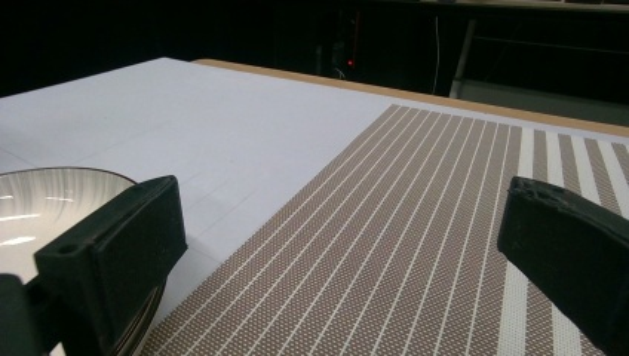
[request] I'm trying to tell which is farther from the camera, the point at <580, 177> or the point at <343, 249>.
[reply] point at <580, 177>
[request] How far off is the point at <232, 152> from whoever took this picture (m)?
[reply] 0.318
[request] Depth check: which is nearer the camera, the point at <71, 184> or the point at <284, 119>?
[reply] point at <71, 184>
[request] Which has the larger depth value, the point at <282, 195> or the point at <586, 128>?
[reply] point at <586, 128>
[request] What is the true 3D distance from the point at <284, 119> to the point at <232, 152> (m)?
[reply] 0.092
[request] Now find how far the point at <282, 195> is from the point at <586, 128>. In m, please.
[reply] 0.386
